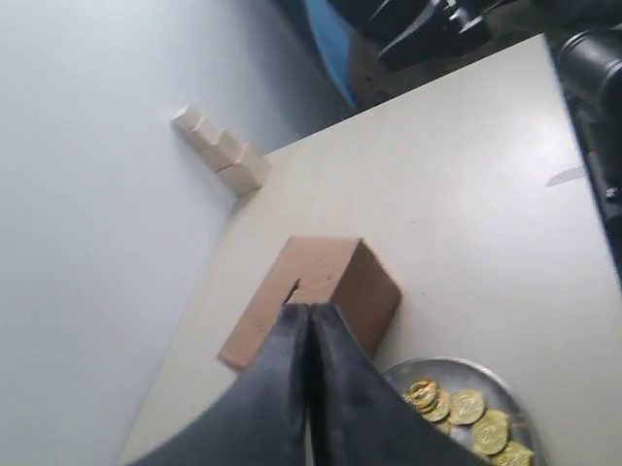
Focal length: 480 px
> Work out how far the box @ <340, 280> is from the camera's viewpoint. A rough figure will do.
About 54 centimetres.
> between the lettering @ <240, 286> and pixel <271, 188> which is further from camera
I can't see the lettering here.
